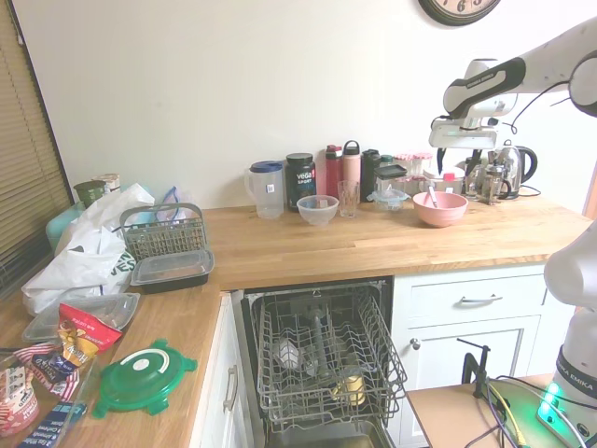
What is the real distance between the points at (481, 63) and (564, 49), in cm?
30.1
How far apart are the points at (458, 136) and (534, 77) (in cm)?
35.8
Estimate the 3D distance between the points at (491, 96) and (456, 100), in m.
0.096
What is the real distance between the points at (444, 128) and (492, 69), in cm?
27.8
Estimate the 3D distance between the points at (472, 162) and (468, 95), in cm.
32.0
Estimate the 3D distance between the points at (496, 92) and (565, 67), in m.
0.138
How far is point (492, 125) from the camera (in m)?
1.046
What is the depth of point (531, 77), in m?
0.735
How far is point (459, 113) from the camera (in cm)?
91.9
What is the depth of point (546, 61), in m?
0.706
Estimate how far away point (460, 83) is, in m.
0.897
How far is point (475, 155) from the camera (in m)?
1.125
